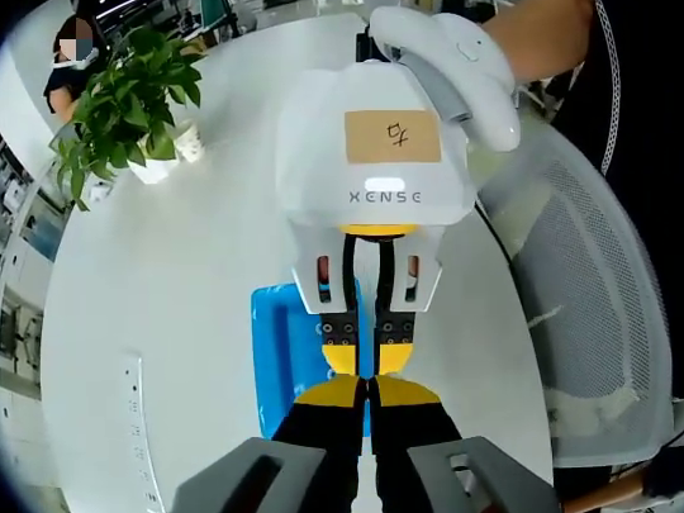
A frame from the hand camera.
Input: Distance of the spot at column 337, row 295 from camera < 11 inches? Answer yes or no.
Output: Yes.
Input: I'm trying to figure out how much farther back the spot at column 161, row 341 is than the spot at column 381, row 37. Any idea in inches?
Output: 10.5
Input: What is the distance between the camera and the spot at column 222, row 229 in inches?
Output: 15.8
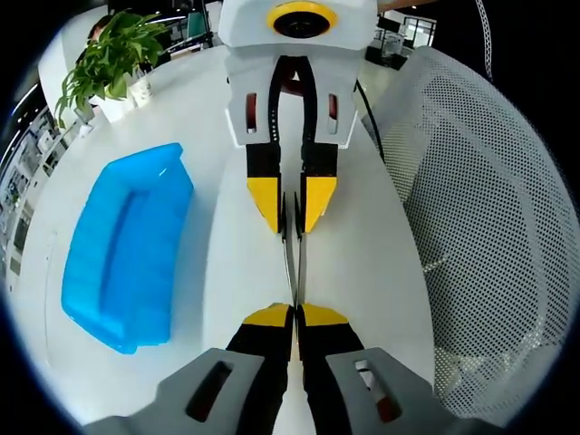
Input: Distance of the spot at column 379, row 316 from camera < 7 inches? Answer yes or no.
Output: Yes.
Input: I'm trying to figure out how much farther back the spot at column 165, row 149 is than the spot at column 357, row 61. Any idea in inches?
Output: 2.0
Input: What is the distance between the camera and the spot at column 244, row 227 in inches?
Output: 6.1
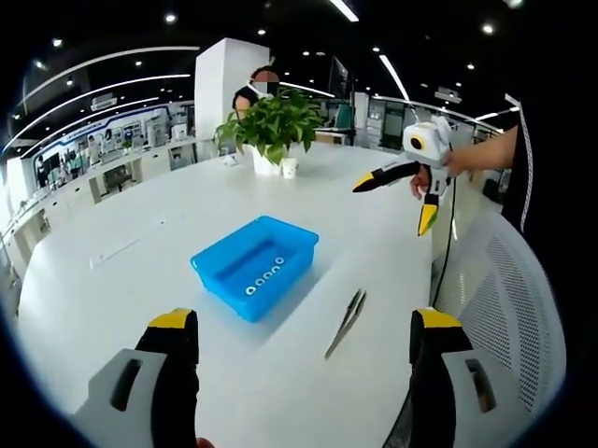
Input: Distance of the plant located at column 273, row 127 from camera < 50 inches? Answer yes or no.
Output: Yes.
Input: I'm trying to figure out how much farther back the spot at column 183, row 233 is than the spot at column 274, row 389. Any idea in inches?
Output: 9.3
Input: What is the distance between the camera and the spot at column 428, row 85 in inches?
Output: 142.4
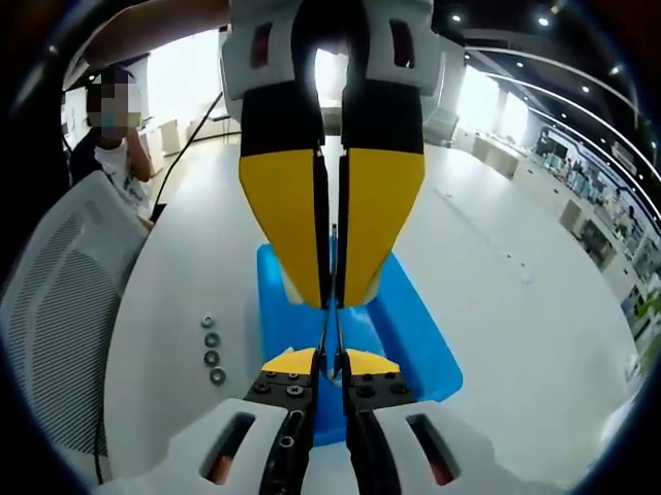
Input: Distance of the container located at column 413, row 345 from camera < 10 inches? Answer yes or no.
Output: Yes.
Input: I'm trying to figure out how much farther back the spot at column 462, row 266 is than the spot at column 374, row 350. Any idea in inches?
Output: 3.5
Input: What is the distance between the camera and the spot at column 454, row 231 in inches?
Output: 12.9
